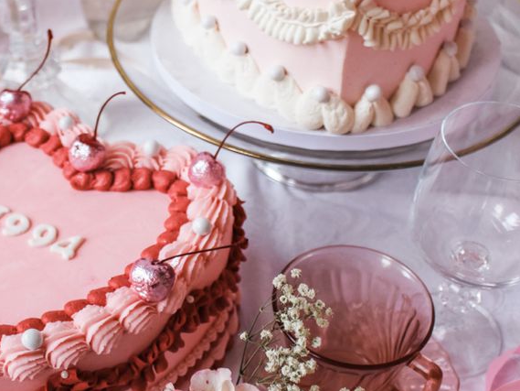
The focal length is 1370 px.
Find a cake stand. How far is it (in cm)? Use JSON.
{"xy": [288, 145], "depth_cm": 88.7}
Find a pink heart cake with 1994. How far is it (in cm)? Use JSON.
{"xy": [41, 300], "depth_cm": 77.4}
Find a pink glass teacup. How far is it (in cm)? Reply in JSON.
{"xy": [371, 329], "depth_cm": 80.1}
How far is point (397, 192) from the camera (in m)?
0.974
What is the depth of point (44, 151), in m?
0.874
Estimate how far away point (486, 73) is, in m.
0.935
